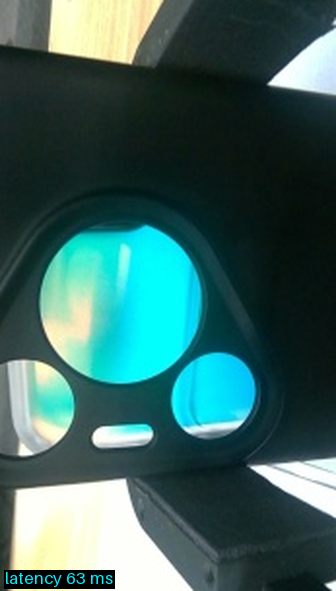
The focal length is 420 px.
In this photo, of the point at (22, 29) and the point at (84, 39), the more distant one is the point at (22, 29).
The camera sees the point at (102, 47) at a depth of 25.4 cm.
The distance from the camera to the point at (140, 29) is 23.8 cm.
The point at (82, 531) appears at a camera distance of 26.9 cm.
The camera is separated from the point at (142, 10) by 23.7 cm.
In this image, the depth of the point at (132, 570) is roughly 21.8 cm.
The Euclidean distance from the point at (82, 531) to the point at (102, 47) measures 30.3 cm.
